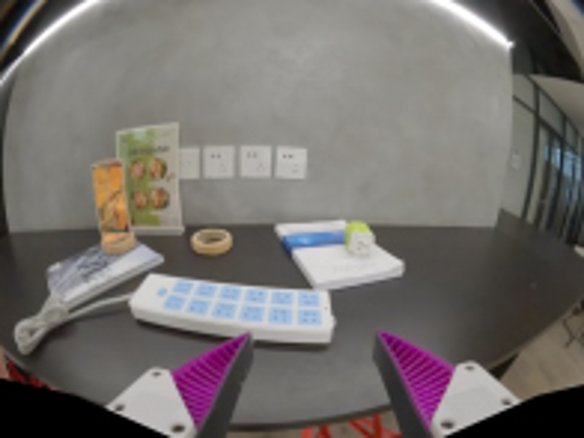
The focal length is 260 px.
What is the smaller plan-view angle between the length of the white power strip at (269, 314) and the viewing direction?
Approximately 88°
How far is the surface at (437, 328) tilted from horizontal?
Approximately 0°
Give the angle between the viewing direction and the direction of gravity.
Approximately 71°
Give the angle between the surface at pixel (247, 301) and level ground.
Approximately 2°
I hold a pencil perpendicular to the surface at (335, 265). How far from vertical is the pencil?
Approximately 1°
